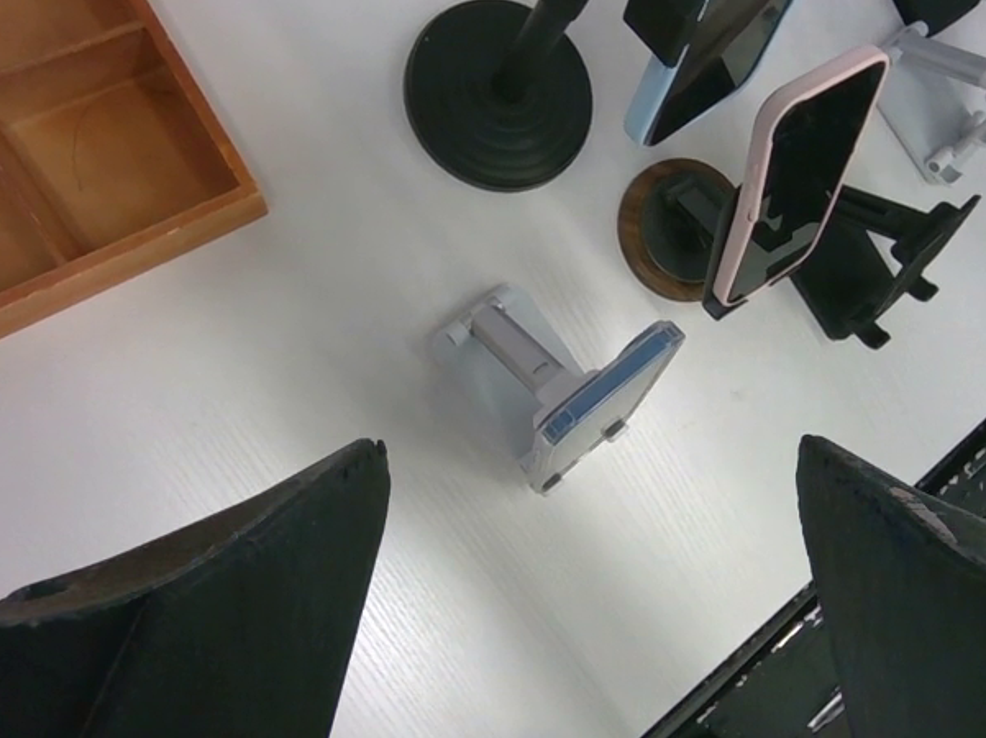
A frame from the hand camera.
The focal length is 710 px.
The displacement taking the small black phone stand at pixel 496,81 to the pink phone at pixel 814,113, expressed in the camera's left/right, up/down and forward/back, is 15 cm right, 5 cm down and 9 cm back.
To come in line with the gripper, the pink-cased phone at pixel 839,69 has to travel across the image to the left.
